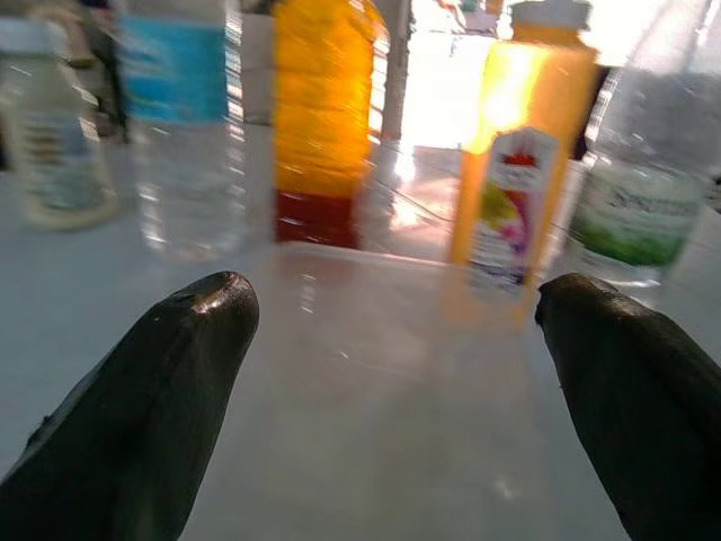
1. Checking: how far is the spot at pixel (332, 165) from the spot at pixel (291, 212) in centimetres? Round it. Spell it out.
Four centimetres.
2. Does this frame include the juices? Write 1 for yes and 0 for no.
1
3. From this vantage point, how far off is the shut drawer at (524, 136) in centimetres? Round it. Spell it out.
Shut drawer not found.
